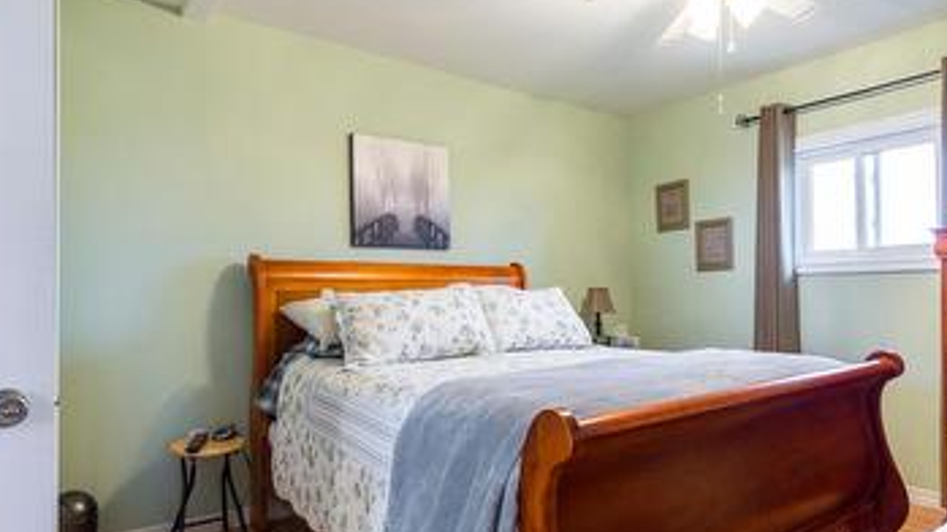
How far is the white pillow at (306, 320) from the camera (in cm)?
286.1
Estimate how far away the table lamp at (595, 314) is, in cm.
428.1
